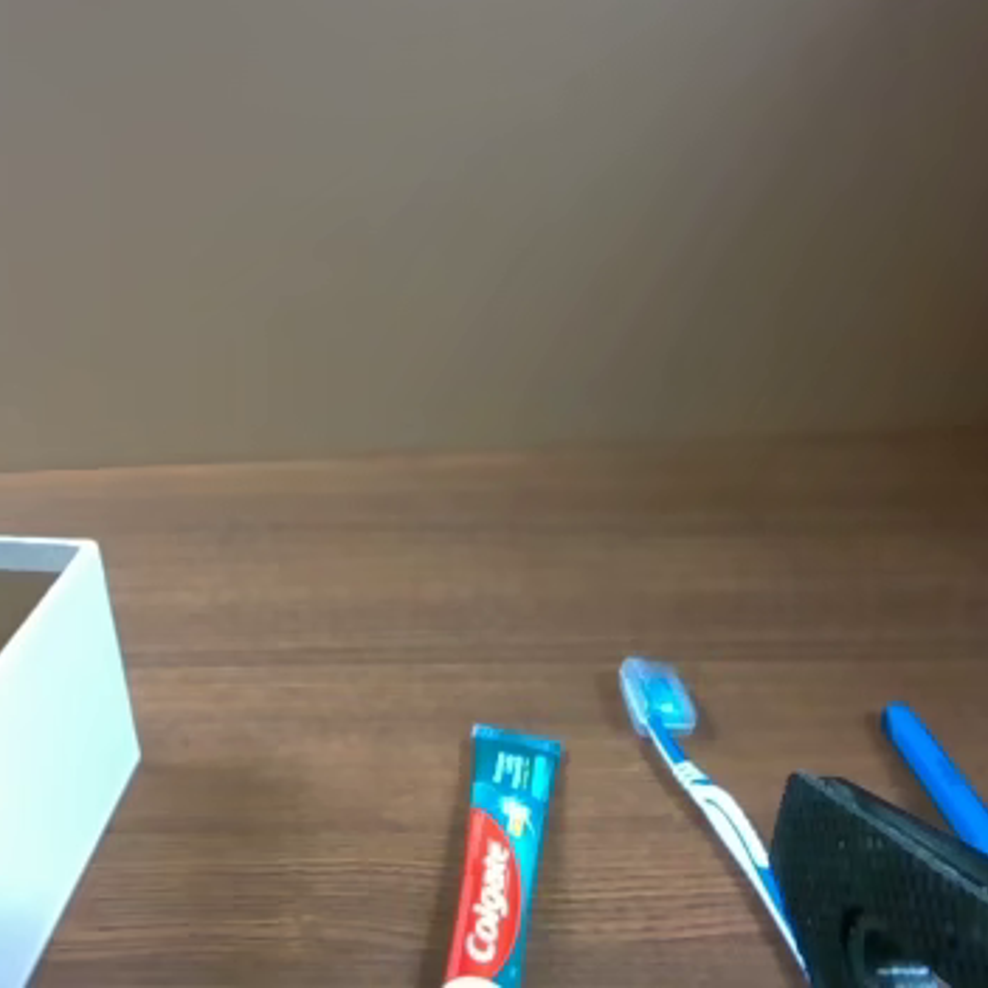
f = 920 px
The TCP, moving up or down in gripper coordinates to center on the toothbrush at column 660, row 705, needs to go 168 millimeters down.
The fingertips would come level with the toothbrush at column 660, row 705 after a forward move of 230 millimeters.
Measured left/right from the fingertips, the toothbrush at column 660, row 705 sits 121 millimeters to the right.
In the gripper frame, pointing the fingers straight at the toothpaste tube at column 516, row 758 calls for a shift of 58 millimeters to the right and 171 millimeters down.
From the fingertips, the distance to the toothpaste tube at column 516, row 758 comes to 270 millimeters.
